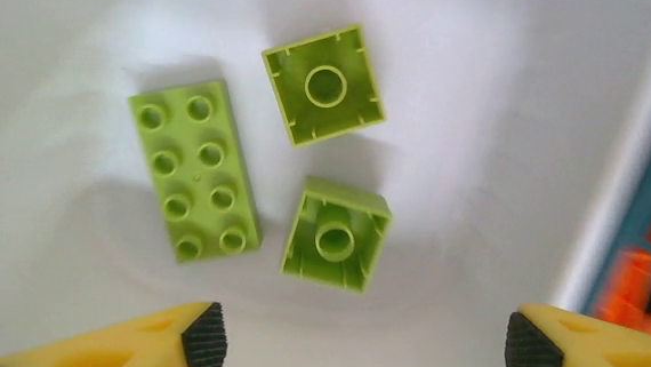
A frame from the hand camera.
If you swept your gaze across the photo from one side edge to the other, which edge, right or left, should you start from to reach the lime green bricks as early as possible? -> left
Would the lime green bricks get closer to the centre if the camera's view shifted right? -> no
